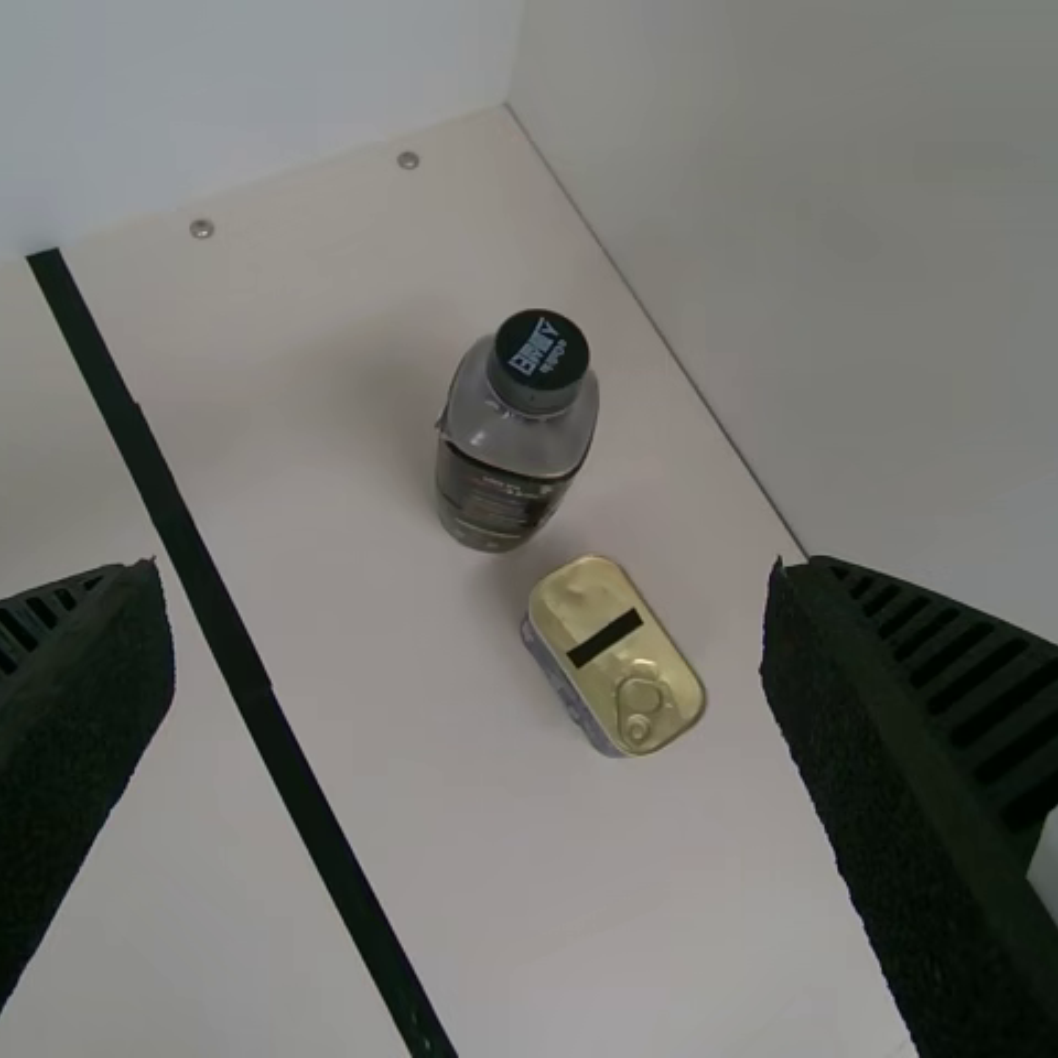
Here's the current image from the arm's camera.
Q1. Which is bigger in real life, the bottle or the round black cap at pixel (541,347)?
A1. the bottle

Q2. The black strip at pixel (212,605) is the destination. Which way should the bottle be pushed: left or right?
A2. left

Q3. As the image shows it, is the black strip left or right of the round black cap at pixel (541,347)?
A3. left

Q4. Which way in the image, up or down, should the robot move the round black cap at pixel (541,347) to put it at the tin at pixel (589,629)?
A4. down

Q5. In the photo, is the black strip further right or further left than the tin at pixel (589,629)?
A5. left

